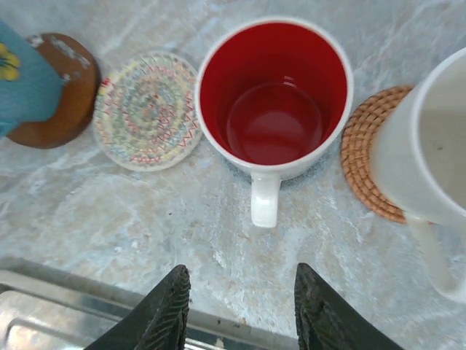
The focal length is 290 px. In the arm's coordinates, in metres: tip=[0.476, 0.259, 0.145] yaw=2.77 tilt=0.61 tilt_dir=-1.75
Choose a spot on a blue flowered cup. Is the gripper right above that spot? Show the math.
Blue flowered cup: pixel (31, 85)
Going straight down, the gripper lands at: (264, 242)
Error right in the image ≈ -0.171 m
Error up in the image ≈ 0.120 m
Image right, in the arm's axes = (cos(yaw), sin(yaw)) = (cos(2.77), sin(2.77)) = (-0.932, 0.363)
Image up, in the arm's axes = (-sin(yaw), cos(yaw)) = (-0.363, -0.932)
Move = error right · image right + error up · image up = -0.171 · (-0.932, 0.363) + 0.120 · (-0.363, -0.932) = (0.116, -0.174) m
Target = tip + move = (0.476, 0.259) + (0.116, -0.174) = (0.592, 0.085) m
Length of the move = √(0.116² + (-0.174)²) = 0.209 m
Lined up (within 0.02 m)? 0.209 ≥ 0.02, so no
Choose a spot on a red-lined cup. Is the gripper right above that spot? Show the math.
Red-lined cup: pixel (274, 85)
Going straight down, the gripper lands at: (264, 242)
Error right in the image ≈ 0.012 m
Error up in the image ≈ 0.122 m
Image right, in the arm's axes = (cos(yaw), sin(yaw)) = (cos(2.77), sin(2.77)) = (-0.932, 0.363)
Image up, in the arm's axes = (-sin(yaw), cos(yaw)) = (-0.363, -0.932)
Move = error right · image right + error up · image up = 0.012 · (-0.932, 0.363) + 0.122 · (-0.363, -0.932) = (-0.055, -0.109) m
Target = tip + move = (0.476, 0.259) + (-0.055, -0.109) = (0.421, 0.150) m
Length of the move = √((-0.055)² + (-0.109)²) = 0.122 m
Lined up (within 0.02 m)? 0.122 ≥ 0.02, so no
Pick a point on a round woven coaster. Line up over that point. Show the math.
Round woven coaster: pixel (146, 129)
Going straight down, the gripper lands at: (264, 242)
Error right in the image ≈ -0.098 m
Error up in the image ≈ 0.095 m
Image right, in the arm's axes = (cos(yaw), sin(yaw)) = (cos(2.77), sin(2.77)) = (-0.932, 0.363)
Image up, in the arm's axes = (-sin(yaw), cos(yaw)) = (-0.363, -0.932)
Move = error right · image right + error up · image up = -0.098 · (-0.932, 0.363) + 0.095 · (-0.363, -0.932) = (0.057, -0.124) m
Target = tip + move = (0.476, 0.259) + (0.057, -0.124) = (0.533, 0.135) m
Length of the move = √(0.057² + (-0.124)²) = 0.136 m
Lined up before moving (within 0.02 m)? 0.136 ≥ 0.02, so no
